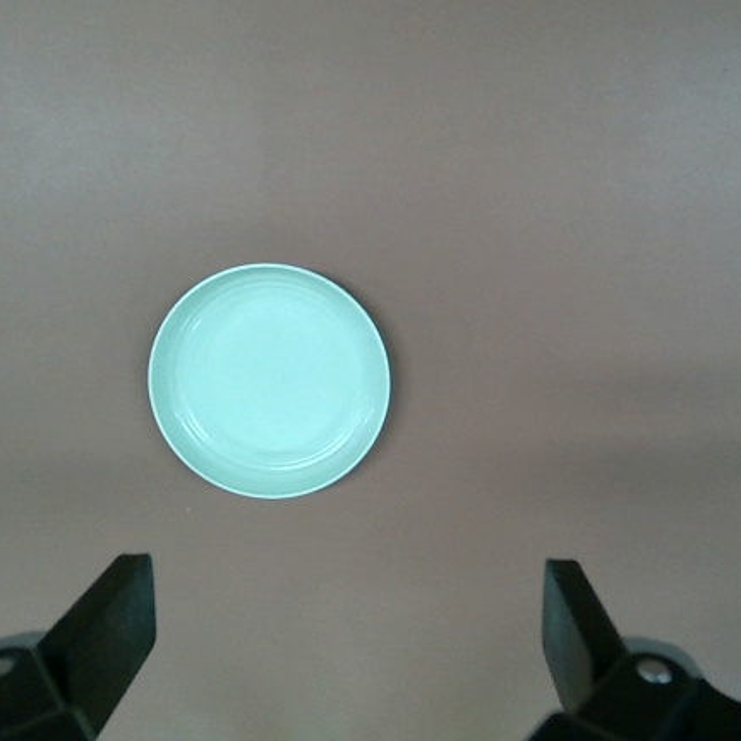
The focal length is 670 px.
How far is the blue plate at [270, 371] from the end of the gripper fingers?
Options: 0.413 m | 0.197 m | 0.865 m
0.413 m
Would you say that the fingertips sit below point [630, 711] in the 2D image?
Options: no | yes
no
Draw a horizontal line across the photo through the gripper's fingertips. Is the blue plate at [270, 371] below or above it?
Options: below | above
above
